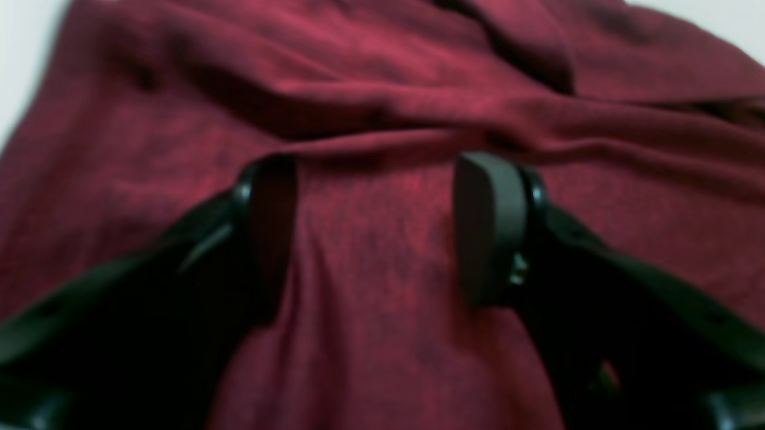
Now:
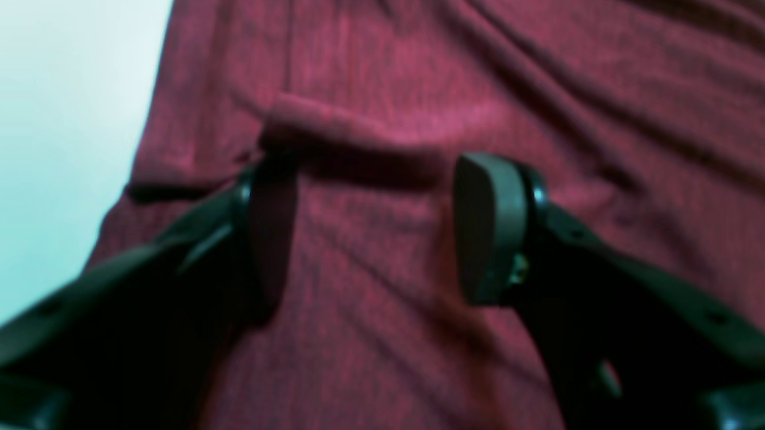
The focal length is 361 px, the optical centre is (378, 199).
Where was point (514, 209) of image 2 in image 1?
moved
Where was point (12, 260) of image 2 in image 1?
out of view
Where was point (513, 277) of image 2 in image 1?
on the gripper
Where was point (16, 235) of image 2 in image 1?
out of view
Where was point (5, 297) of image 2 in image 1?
out of view
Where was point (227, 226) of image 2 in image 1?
on the gripper
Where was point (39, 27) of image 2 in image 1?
out of view
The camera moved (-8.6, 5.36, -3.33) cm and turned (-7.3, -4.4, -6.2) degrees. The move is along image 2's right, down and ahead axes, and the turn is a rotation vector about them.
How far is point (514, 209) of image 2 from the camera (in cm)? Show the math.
Match in image 1: it moved, so can't triangulate
Depth ≈ 7.9 cm
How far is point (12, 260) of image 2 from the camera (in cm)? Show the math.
Match in image 1: out of view, so can't triangulate
Depth ≈ 10.5 cm
